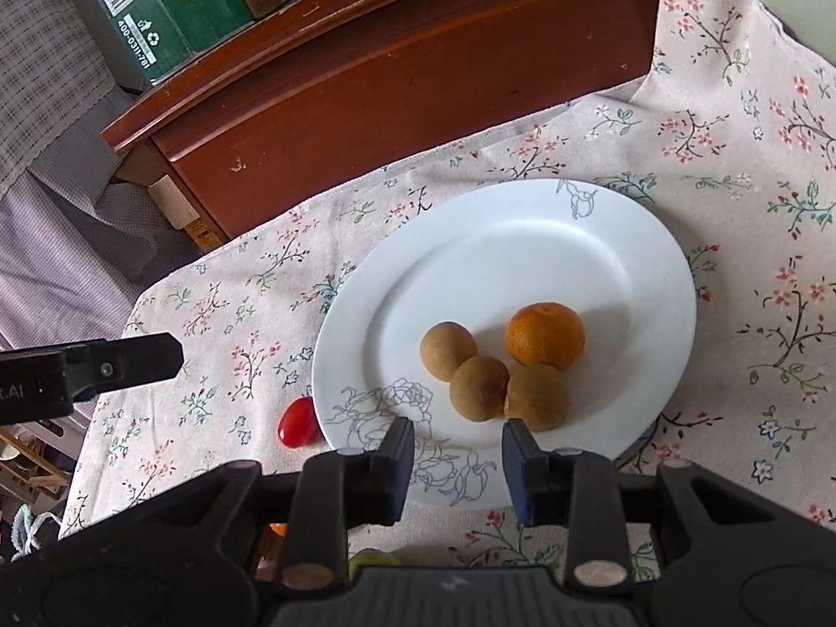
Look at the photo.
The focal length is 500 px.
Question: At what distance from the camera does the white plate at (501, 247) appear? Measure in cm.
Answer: 29.3

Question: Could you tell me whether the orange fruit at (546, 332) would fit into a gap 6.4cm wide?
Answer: Yes

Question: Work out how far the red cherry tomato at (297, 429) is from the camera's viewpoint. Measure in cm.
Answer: 25.3

